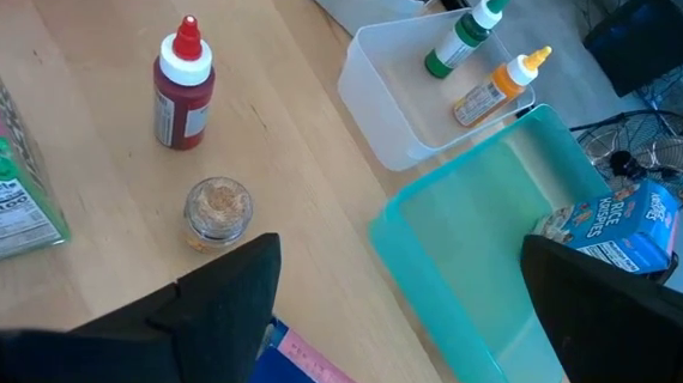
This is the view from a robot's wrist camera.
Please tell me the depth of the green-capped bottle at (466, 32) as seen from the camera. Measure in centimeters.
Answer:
40.0 cm.
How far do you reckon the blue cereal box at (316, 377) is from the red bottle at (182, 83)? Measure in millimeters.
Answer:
176 mm.
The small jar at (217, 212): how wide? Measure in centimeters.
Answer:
4.0 cm.
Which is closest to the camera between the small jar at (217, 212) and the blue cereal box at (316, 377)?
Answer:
The blue cereal box.
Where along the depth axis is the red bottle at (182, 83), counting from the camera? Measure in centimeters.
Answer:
22.5 cm.
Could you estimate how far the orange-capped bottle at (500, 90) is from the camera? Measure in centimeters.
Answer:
39.1 cm.
